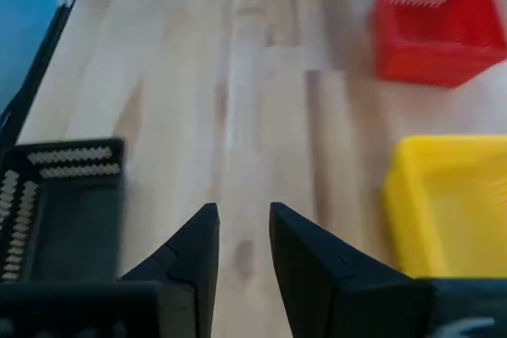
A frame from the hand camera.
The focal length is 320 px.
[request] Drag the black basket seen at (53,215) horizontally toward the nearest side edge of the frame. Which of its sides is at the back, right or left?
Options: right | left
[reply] right
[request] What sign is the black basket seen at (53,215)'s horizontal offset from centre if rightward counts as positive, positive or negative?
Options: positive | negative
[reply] negative
